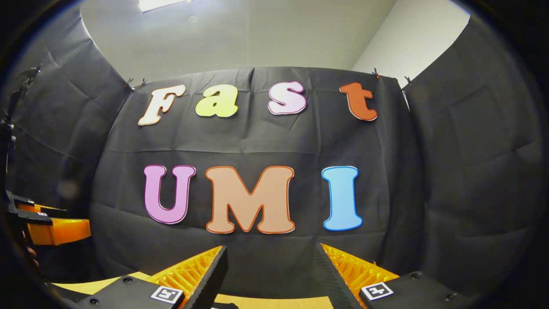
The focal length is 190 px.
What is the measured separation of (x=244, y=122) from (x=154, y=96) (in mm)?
735

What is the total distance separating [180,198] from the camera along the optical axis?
71.8 cm

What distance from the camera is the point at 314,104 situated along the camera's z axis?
3.053 ft

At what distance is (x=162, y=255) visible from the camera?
0.606 m

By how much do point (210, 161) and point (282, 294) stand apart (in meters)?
0.706

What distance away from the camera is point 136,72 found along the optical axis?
1897mm

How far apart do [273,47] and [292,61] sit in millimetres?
323

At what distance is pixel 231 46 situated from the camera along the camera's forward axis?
6.102 ft

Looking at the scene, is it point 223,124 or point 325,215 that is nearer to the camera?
point 325,215

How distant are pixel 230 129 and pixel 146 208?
0.592m

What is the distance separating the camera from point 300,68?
108.5 cm

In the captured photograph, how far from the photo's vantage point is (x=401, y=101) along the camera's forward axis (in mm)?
975

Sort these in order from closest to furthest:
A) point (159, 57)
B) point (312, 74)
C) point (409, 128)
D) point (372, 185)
point (372, 185), point (409, 128), point (312, 74), point (159, 57)

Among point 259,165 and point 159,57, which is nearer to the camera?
point 259,165

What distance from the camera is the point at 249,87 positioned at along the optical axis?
101.0cm

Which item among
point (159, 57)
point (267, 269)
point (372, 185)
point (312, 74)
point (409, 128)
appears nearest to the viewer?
point (267, 269)

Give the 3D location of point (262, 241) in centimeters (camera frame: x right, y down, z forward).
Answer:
(-4.1, 36.3, 63.3)

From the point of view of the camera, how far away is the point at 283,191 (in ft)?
2.322

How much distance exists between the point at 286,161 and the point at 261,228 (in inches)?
12.63

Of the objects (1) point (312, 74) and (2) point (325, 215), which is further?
(1) point (312, 74)

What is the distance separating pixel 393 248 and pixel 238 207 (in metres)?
0.697

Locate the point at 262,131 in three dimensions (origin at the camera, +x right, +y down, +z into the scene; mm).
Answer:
(-52, -120, 863)

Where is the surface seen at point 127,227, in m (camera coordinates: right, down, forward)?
(-0.729, 0.383, 0.654)
